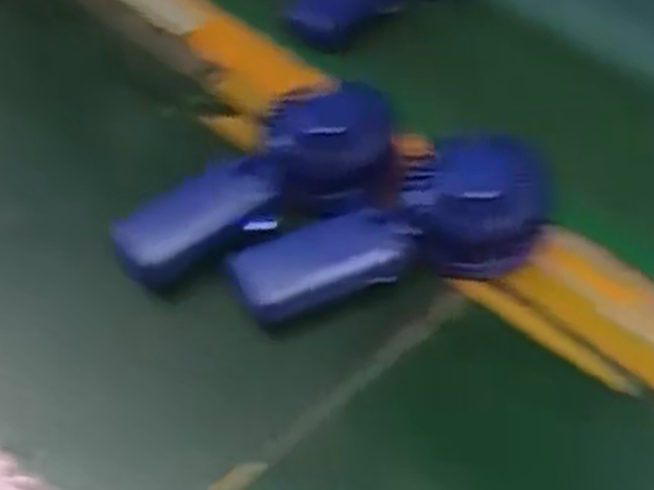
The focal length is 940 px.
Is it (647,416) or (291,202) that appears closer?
(647,416)

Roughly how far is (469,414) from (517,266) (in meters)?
0.089

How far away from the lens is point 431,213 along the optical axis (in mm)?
514

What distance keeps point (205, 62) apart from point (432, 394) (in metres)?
0.296

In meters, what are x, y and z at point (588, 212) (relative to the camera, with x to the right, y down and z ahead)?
(0.168, -0.021, 0.597)

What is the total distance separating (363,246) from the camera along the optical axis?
1.697ft

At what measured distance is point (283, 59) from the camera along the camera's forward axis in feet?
2.153

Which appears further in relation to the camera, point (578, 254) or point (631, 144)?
point (631, 144)

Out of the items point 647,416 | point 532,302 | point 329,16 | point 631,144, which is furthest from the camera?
point 329,16

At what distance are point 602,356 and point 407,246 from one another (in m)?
0.120

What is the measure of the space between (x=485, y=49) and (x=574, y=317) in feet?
0.810

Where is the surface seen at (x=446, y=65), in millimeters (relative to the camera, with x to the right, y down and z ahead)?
(85, -128, 668)

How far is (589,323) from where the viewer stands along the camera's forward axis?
0.498 meters

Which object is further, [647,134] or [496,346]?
[647,134]

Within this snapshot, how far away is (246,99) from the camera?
2.058 ft

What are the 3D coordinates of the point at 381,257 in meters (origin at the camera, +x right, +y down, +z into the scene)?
(0.030, 0.007, 0.515)

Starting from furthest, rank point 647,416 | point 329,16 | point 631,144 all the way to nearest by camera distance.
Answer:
point 329,16, point 631,144, point 647,416

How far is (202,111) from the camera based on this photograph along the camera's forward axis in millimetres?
628

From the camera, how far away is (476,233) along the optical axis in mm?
513

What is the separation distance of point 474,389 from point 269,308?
0.117 meters

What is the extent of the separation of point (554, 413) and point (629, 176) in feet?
0.650

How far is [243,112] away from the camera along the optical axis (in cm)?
62.2

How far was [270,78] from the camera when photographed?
2.110ft
